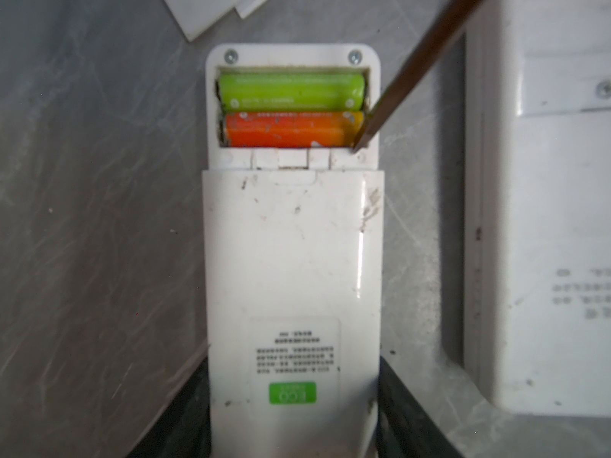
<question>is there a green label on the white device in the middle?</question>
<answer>Yes, there's a small green ECO label near its lower end.</answer>
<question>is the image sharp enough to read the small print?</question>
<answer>No, it's a bit soft and the small print is too blurry to read.</answer>
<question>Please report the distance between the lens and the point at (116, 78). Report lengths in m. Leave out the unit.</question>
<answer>0.092</answer>
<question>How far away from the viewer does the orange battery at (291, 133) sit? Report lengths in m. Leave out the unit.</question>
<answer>0.075</answer>
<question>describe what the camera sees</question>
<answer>A white handheld device with its battery compartment open sits between dark gripper fingers on a grey surface, with a thin brown stick-like tool touching the compartment edge and another white device to the right.</answer>
